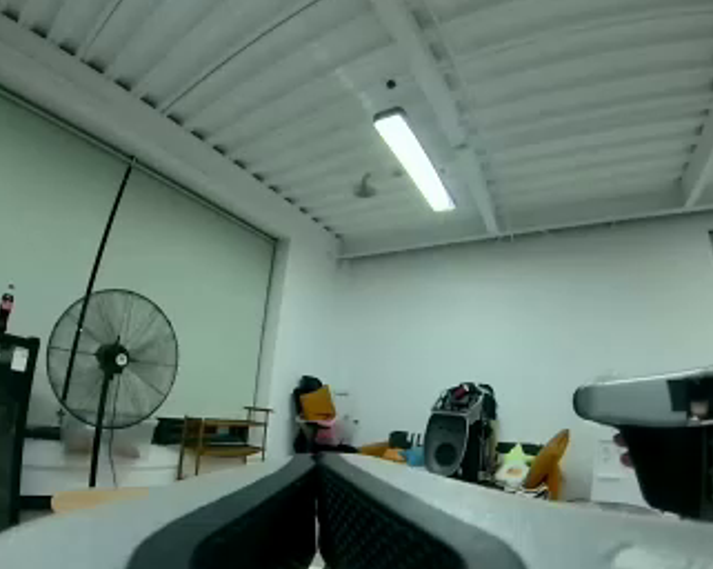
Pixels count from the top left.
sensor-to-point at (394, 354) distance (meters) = 3.7
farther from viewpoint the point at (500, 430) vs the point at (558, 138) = point at (500, 430)
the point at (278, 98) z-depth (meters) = 2.1
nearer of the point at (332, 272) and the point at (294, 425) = point at (294, 425)
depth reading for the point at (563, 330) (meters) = 3.0
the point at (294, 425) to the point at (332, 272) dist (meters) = 1.9
